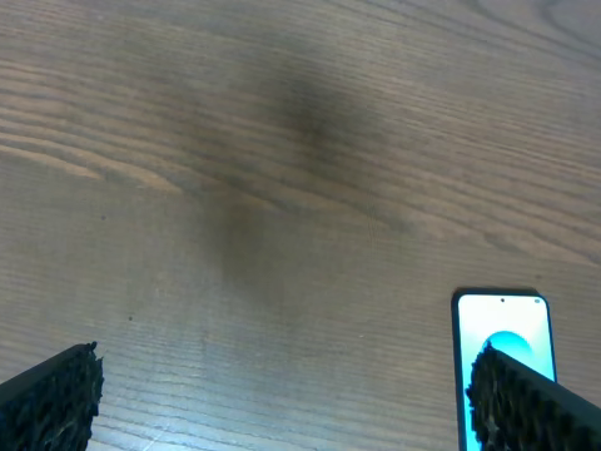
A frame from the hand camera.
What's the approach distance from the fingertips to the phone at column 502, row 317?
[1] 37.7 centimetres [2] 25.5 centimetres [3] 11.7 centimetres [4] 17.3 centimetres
[4]
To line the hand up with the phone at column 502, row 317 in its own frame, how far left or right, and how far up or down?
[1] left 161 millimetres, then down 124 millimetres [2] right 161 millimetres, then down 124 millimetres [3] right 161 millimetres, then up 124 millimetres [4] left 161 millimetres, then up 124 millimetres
[2]
